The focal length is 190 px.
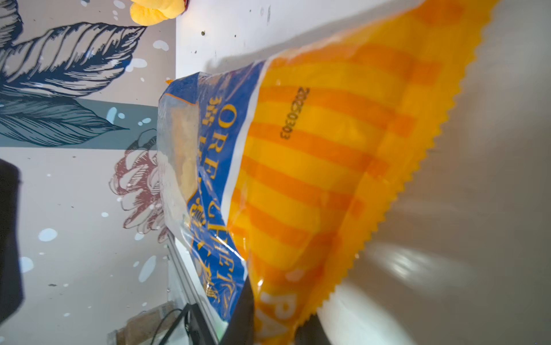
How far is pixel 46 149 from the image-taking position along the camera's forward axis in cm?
32.7

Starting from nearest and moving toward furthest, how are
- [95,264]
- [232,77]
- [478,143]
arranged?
[478,143]
[232,77]
[95,264]

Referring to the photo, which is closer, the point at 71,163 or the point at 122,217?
the point at 71,163

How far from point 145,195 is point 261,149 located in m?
0.468

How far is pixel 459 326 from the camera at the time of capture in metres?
0.070

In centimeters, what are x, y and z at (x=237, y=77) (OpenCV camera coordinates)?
(-1.8, -4.2, 9.3)

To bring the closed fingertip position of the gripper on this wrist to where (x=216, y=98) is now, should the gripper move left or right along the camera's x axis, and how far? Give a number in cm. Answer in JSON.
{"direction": "left", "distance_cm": 3.0}

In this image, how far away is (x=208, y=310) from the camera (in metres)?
0.281

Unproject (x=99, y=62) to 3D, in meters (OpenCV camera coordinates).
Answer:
(-0.309, -0.177, 0.341)

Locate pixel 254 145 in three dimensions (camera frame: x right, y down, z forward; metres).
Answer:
(-0.008, -0.008, 0.072)

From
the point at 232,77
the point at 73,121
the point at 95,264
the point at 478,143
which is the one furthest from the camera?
the point at 95,264

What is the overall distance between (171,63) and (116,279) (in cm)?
46.6

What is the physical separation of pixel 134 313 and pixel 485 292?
66.8 centimetres

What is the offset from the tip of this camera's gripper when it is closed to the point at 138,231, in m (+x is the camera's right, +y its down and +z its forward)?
(-0.312, 0.082, 0.351)

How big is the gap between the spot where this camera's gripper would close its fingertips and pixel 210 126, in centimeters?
7.9

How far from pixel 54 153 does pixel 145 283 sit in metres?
0.333

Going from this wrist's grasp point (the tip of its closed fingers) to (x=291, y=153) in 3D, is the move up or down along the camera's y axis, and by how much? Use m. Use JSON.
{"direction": "up", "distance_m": 0.055}

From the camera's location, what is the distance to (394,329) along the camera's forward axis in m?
0.087

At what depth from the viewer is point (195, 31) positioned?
0.864 feet

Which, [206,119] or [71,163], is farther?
[71,163]

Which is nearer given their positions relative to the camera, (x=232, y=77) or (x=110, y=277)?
(x=232, y=77)

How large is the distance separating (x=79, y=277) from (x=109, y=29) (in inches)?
17.97

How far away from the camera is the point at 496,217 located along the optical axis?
61 mm

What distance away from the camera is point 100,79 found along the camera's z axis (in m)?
0.347

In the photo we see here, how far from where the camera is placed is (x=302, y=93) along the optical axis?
61 millimetres

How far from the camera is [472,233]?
6.6 centimetres

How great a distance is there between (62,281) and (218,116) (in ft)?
1.763
